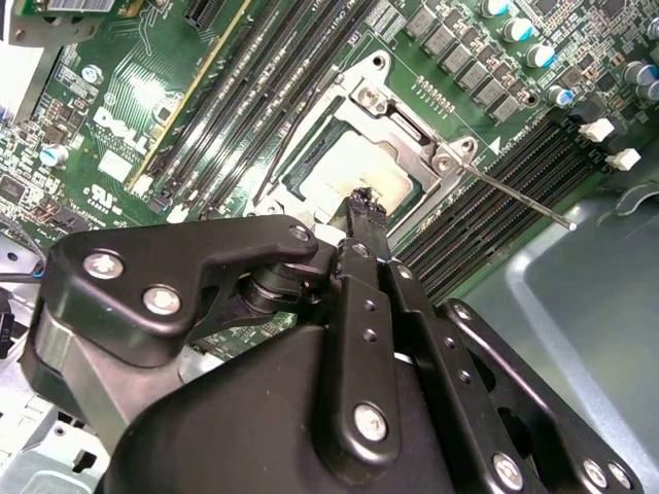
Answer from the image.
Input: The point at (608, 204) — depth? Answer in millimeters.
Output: 192 mm.
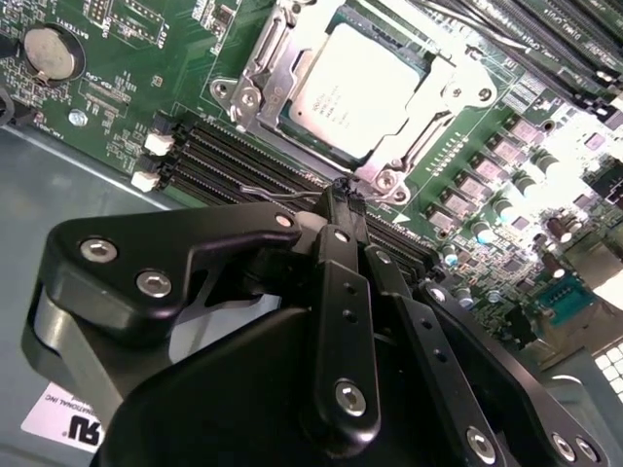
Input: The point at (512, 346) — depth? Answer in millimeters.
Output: 217 mm.
